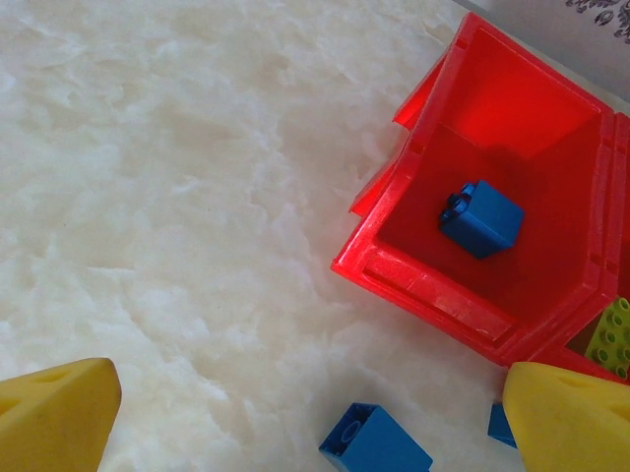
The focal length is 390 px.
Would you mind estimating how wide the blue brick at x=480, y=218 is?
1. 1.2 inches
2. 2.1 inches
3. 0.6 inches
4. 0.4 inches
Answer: 2
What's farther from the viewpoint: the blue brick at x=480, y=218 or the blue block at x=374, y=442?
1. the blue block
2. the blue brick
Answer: 2
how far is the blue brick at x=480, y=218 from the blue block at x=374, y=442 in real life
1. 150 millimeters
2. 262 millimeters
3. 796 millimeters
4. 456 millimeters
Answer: 1
